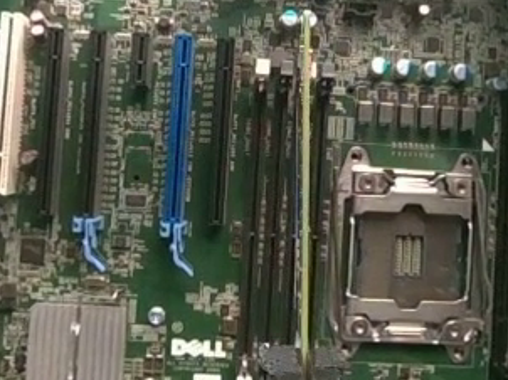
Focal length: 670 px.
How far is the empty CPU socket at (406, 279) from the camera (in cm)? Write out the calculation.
True size ~ 8.4 cm
Edges: (403, 342), (414, 171)
Size in the image = sqrt((414 - 403)**2 + (342 - 171)**2) = 171 px
Depth = focal length * true size / size in the image = 670 * 8.4 / 171 = 32.9 cm
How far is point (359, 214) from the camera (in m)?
0.32
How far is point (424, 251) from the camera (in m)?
0.33
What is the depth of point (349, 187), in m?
0.33
